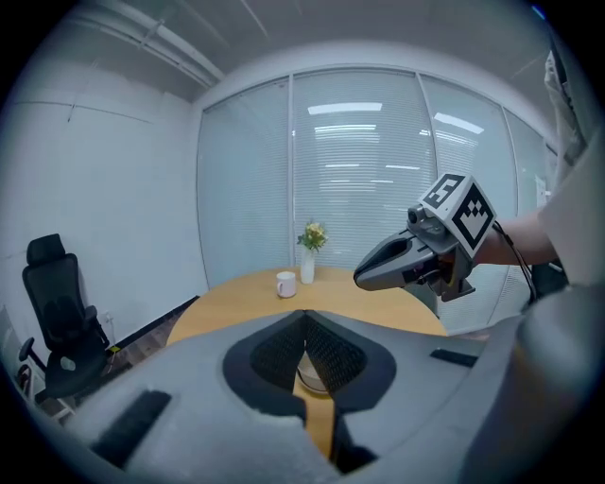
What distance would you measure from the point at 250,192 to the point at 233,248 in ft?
1.800

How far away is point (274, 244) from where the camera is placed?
3.823 feet

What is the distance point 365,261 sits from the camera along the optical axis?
0.678ft

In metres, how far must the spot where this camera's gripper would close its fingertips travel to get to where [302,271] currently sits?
0.618

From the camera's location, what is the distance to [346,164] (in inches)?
35.82

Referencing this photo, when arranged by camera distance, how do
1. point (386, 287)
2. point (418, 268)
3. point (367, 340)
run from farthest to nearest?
point (386, 287) → point (418, 268) → point (367, 340)

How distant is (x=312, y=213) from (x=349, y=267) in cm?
50.0

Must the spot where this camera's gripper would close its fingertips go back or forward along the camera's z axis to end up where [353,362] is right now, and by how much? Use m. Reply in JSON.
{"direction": "back", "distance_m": 0.056}

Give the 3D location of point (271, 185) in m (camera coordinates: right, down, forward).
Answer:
(-0.240, -0.438, 1.077)

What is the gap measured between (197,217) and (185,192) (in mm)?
302

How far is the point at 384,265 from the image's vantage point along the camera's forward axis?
16.7 cm

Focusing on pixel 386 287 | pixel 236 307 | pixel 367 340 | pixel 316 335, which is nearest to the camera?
pixel 367 340

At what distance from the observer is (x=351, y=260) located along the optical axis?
102.6 centimetres

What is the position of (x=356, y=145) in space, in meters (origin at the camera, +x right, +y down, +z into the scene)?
(0.388, -0.679, 0.862)

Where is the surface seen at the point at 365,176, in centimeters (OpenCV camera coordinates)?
(43.9, -44.8, 89.2)

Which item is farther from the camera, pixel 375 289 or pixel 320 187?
pixel 320 187

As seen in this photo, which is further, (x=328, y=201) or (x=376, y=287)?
(x=328, y=201)

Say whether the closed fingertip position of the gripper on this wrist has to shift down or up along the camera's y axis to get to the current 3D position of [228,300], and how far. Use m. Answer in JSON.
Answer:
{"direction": "down", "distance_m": 0.209}

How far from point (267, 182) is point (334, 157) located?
0.543 metres

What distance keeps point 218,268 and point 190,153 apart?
1.311 meters

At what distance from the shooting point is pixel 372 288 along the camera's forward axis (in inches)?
6.85

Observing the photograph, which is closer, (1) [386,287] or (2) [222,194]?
(1) [386,287]

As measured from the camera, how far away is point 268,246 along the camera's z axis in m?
1.183

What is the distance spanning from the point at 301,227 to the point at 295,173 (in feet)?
1.363

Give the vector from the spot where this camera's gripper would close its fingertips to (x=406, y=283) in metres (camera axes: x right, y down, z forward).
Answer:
(0.120, -0.001, 0.039)

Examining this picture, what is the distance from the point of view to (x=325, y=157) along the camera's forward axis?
939mm

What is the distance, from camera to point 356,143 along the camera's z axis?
85.9 centimetres
